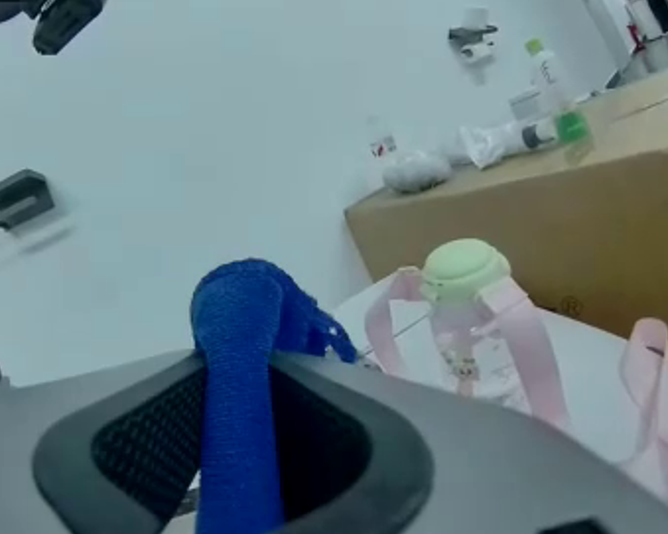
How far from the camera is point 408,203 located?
2.082 feet

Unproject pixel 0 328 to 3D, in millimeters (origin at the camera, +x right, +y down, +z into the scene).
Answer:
(-879, 231, 499)

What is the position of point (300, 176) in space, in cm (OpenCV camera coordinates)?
(-9.0, -25.9, 82.9)

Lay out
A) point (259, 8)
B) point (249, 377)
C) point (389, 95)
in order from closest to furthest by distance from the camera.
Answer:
point (249, 377) → point (259, 8) → point (389, 95)

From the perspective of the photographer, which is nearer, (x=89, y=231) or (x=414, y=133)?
(x=89, y=231)

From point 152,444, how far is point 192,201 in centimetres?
74.6

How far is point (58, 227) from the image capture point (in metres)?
0.55

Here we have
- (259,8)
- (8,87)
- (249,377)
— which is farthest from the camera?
(259,8)

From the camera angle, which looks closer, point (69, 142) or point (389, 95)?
point (69, 142)

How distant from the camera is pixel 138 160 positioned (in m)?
0.63

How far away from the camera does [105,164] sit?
0.59m

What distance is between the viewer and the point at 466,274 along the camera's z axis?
0.25 m

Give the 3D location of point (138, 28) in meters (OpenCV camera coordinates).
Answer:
(-0.542, -0.707, 0.568)

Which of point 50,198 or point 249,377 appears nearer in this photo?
point 249,377

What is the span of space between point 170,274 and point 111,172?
32.5 cm

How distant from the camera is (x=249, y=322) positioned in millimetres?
101

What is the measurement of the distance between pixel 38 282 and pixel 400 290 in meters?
0.86

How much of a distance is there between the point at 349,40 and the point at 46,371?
1435mm

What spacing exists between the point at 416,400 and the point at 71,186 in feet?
2.86

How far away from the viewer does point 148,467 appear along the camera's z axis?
66mm

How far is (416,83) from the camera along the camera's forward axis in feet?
3.28

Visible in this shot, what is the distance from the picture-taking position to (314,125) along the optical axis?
83.6 cm

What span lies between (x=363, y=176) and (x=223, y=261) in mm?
500
